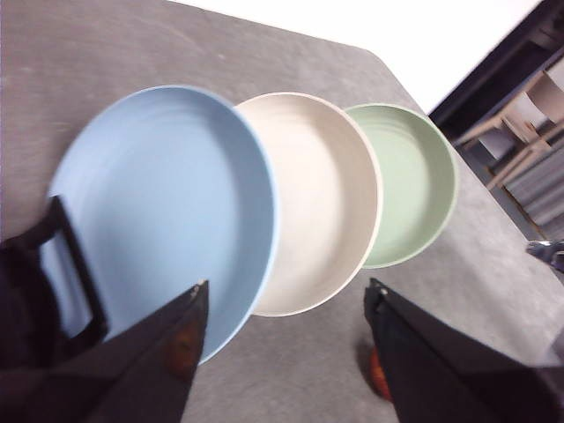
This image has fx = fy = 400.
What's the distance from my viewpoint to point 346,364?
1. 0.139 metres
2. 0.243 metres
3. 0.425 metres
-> 3. 0.425 metres
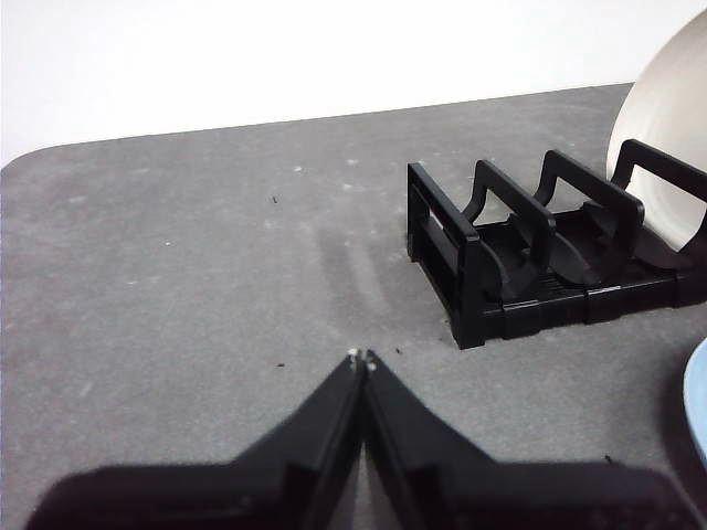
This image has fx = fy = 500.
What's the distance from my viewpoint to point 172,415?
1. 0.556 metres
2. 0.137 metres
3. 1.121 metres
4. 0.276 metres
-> 4. 0.276 metres
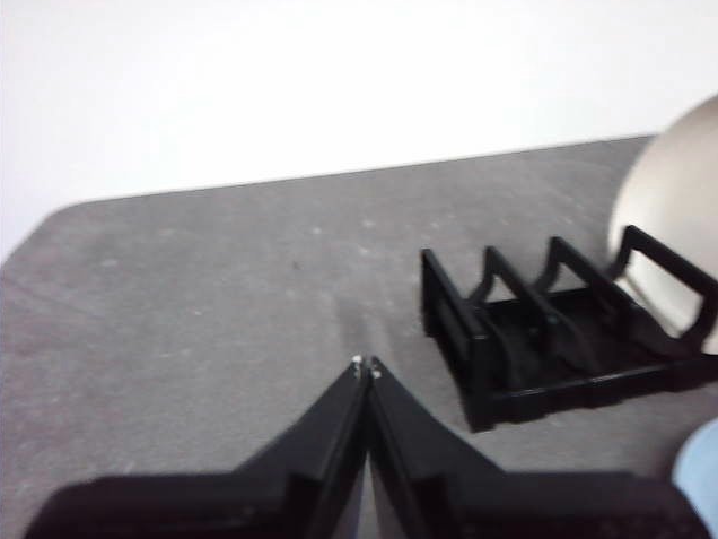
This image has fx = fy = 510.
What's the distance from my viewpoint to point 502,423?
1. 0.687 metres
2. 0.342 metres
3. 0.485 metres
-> 2. 0.342 metres
